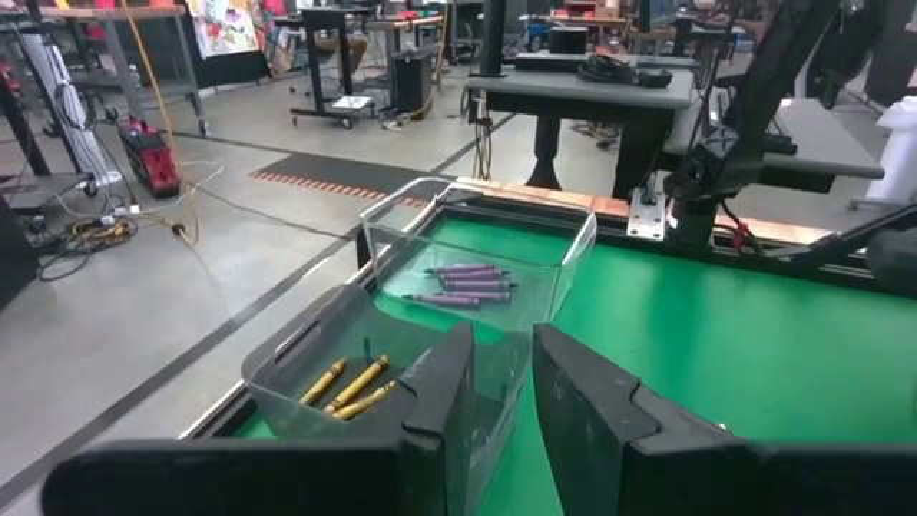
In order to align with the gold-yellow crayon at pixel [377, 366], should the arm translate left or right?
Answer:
left
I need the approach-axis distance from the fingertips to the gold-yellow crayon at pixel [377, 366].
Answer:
283 mm
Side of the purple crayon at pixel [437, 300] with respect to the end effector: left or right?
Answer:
left
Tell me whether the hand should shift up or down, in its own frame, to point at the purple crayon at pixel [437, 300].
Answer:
down
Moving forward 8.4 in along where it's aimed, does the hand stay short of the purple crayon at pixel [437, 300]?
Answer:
yes
